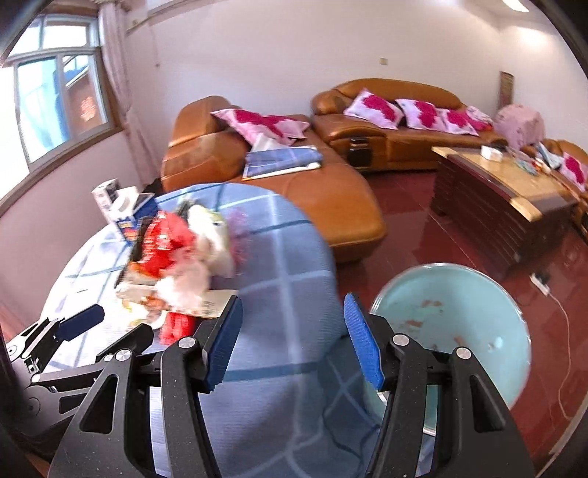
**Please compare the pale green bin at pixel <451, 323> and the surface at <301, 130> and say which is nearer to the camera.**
the pale green bin at pixel <451, 323>

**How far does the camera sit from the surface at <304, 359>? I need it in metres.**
0.181 metres

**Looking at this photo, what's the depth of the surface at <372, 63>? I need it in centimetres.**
190.5 centimetres

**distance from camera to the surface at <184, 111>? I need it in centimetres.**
126.8 centimetres

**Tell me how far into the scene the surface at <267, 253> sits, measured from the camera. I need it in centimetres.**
29.5 centimetres

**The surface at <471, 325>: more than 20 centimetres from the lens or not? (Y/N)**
Y

